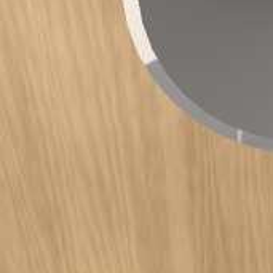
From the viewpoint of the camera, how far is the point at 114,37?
0.694 ft

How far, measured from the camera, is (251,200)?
0.242 m

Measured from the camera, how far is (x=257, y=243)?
0.829 ft

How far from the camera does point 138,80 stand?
0.719 feet
